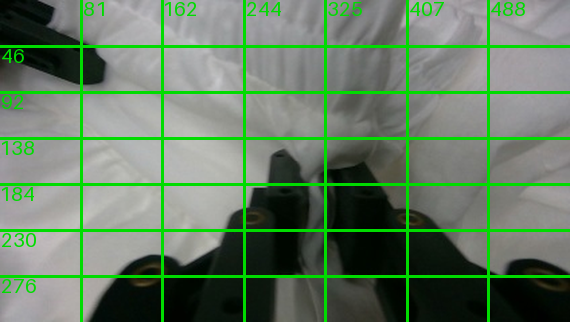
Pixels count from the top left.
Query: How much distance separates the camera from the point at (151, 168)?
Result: about 6.1 inches
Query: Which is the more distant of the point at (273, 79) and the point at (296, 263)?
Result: the point at (273, 79)
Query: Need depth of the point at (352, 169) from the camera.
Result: about 3.5 inches
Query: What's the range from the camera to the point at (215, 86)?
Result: about 4.7 inches
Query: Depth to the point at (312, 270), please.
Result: about 3.2 inches
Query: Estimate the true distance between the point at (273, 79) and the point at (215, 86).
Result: about 1.1 inches
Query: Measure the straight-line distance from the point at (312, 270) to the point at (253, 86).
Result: about 2.7 inches
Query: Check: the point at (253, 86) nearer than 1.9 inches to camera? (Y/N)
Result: N
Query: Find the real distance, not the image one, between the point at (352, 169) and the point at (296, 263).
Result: about 1.3 inches
